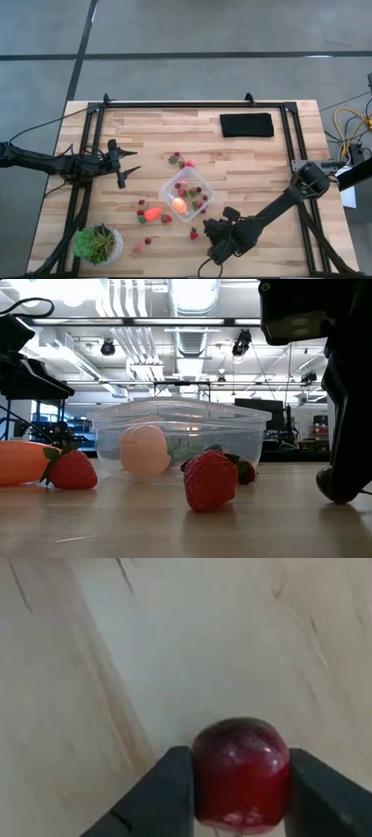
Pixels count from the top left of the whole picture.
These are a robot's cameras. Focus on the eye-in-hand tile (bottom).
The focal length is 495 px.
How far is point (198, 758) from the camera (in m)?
0.100
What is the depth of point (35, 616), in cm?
11.7
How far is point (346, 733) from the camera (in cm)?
11.8
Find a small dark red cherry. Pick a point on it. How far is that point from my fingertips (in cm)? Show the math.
Where the fingertips would meet: pixel (249, 771), depth ≈ 10.9 cm
Small dark red cherry: pixel (241, 775), depth ≈ 9.6 cm
Ahead = object depth - fingertip depth = 9.6 - 10.9 = -1.3 cm
Right of the fingertips ≈ -0.3 cm
Down from the fingertips ≈ -0.2 cm
Total distance = √(ahead² + right² + down²) = √((-1.3)² + (-0.3)² + (-0.2)²) = 1.3 cm
